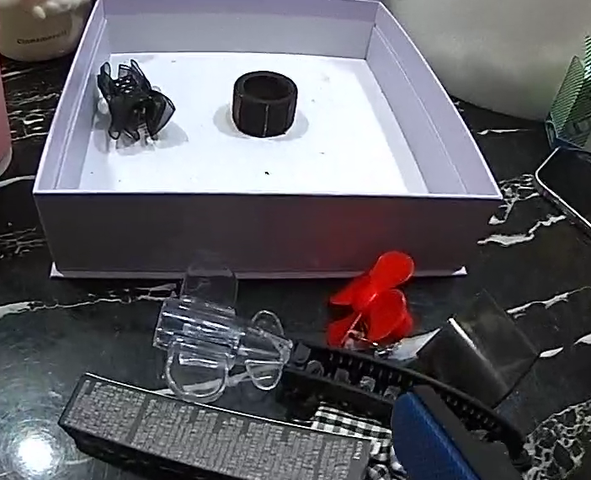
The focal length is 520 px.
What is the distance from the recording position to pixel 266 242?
24.0cm

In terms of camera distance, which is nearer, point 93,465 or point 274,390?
point 93,465

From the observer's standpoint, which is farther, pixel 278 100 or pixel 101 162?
pixel 278 100

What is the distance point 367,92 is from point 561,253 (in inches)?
7.27

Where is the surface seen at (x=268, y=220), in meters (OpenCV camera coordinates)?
(-0.012, -0.009, 0.229)

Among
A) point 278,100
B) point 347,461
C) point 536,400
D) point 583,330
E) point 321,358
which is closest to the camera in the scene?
point 347,461

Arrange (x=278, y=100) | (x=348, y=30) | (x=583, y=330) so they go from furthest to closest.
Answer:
(x=348, y=30) > (x=278, y=100) > (x=583, y=330)

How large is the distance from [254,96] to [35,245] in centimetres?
17.1

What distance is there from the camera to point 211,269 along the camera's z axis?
0.804 feet

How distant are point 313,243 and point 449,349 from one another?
0.265ft

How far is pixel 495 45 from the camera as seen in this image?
1.212ft

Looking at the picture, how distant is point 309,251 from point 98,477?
0.140 meters

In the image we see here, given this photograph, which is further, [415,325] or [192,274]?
[415,325]

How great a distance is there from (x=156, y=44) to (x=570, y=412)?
1.245ft

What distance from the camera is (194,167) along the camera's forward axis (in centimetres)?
30.1

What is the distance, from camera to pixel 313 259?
25.4cm

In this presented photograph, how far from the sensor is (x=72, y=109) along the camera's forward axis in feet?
0.870

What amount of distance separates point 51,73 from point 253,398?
29.8cm

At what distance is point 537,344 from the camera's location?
26.2cm

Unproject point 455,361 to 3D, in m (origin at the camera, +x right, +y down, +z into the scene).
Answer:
(0.072, 0.052, 0.214)

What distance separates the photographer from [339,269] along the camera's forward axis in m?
0.263

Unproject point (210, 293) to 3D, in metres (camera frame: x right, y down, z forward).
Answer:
(-0.037, 0.024, 0.227)

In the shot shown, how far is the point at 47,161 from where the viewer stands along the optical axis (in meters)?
0.218
